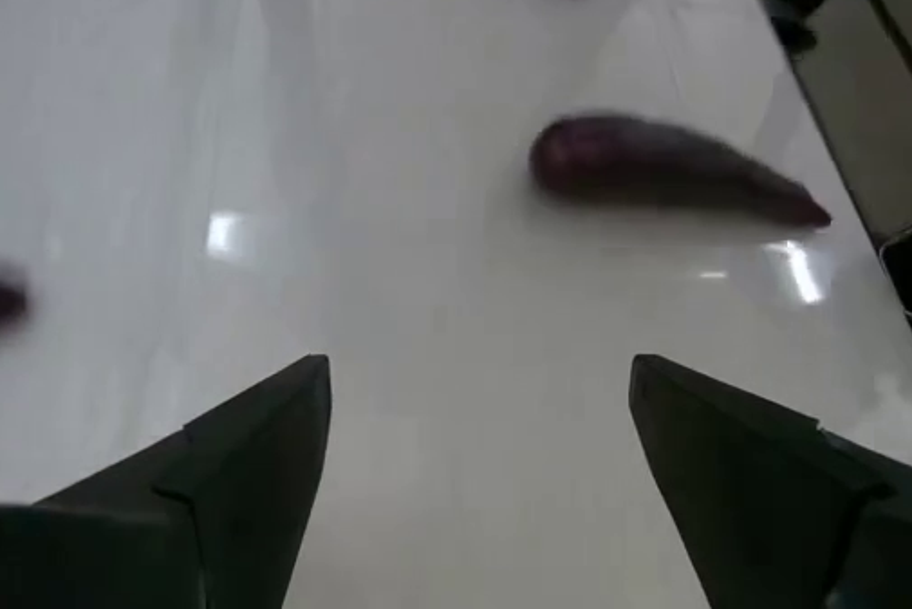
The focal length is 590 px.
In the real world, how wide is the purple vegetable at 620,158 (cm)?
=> 3.7
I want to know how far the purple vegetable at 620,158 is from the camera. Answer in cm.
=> 25.8
